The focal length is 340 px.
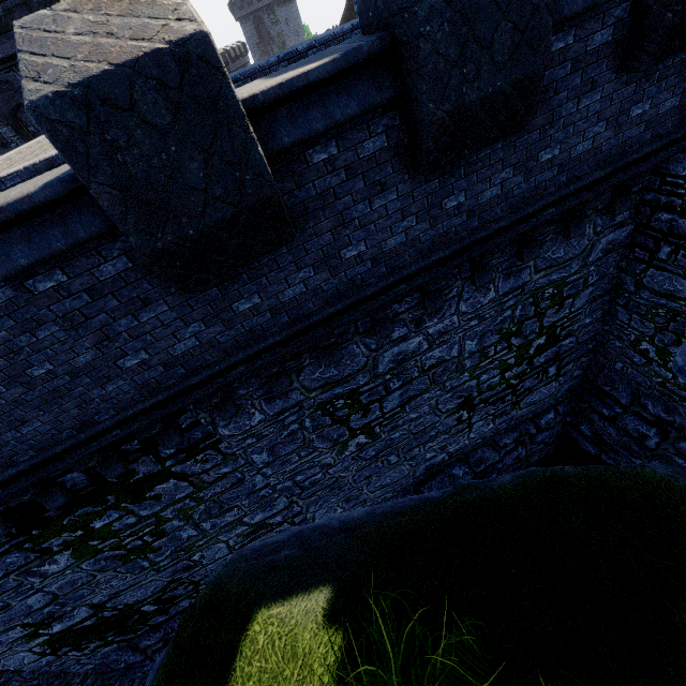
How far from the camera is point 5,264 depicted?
3.12 meters

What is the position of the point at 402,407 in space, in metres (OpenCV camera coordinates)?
(1.36, 1.48, 7.83)

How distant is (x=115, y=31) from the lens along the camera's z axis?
2525 mm

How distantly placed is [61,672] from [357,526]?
12307mm

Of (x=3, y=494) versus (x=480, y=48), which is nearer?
(x=480, y=48)

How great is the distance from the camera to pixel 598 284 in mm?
7816

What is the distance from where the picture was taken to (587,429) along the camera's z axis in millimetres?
10773

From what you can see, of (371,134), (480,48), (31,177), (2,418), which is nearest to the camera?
(480,48)

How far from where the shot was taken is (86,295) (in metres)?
3.57

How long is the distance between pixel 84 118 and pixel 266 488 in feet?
23.6

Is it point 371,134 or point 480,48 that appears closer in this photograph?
point 480,48

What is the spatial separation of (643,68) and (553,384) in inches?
307

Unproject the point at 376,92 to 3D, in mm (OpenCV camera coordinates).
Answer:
(336, -2490, 3412)

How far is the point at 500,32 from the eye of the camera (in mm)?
3074

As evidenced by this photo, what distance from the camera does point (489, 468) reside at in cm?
1084

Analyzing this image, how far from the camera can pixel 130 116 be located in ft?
8.21

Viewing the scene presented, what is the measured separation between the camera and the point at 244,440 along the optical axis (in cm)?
652

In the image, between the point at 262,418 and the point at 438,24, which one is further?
the point at 262,418

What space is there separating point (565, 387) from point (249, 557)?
10.4 meters

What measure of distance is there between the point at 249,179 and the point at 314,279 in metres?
1.62

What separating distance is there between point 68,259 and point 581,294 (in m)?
9.24

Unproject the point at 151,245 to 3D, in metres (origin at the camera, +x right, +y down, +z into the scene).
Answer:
(-1.70, -0.86, 3.05)

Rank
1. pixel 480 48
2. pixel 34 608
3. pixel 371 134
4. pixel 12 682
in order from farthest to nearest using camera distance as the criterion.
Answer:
pixel 12 682, pixel 34 608, pixel 371 134, pixel 480 48
